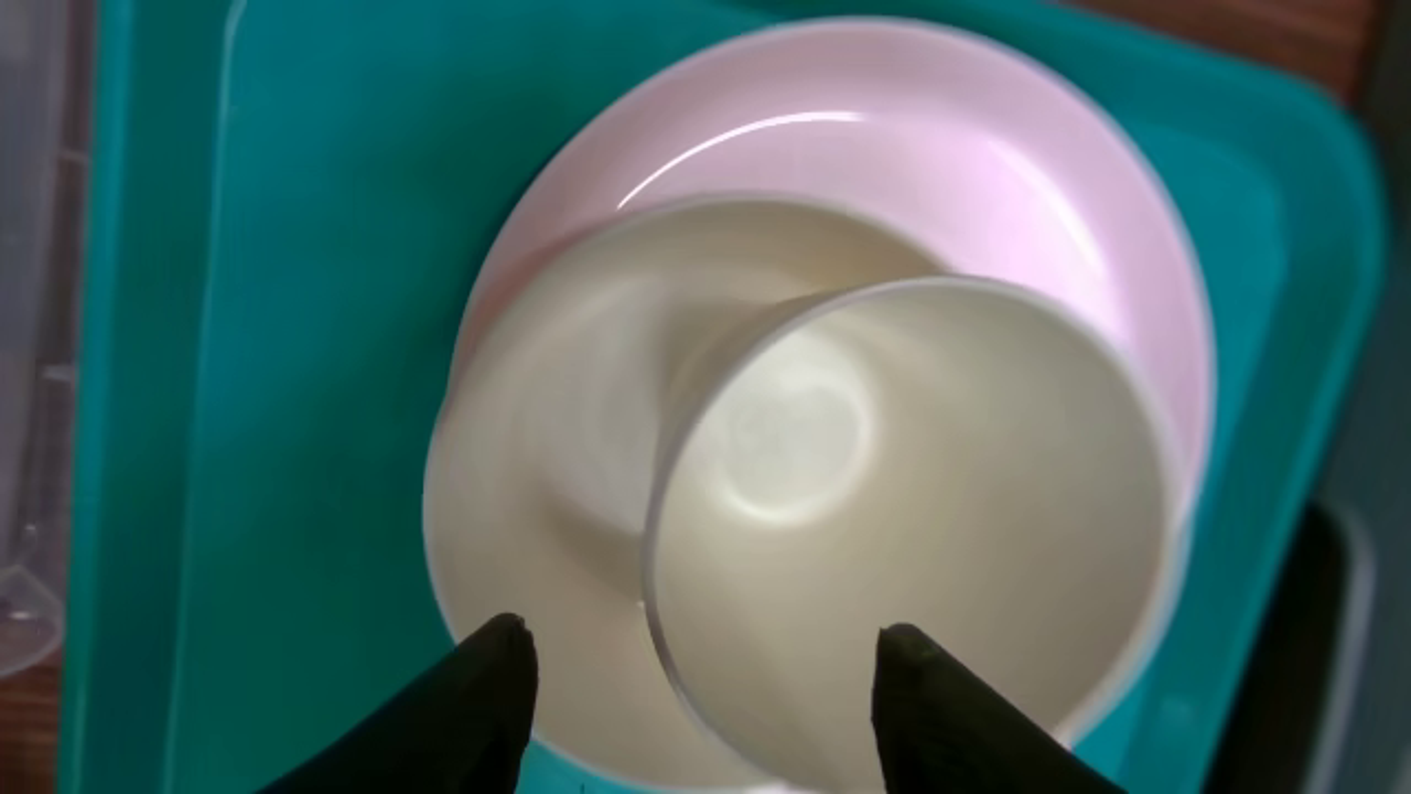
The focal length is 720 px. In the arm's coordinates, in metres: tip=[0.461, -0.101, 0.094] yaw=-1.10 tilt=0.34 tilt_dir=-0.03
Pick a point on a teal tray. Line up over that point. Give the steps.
Teal tray: at (331, 131)
Spot straight below the gripper: (646, 482)
Error right in the image ~ -0.070 m
Error up in the image ~ 0.081 m
Image right, in the arm's axes = (cos(yaw), sin(yaw)) = (cos(-1.10), sin(-1.10)) = (0.454, -0.891)
Image up, in the arm's axes = (-sin(yaw), cos(yaw)) = (0.891, 0.454)
Move = error right * image right + error up * image up = -0.070 * (0.454, -0.891) + 0.081 * (0.891, 0.454) = (0.040, 0.099) m
Goal = tip + move = (0.461, -0.101) + (0.040, 0.099) = (0.501, -0.002) m
Distance to move = sqrt(0.040**2 + 0.099**2) = 0.107 m
Lined up before the move (within 0.02 m)? 0.107 >= 0.02, so no
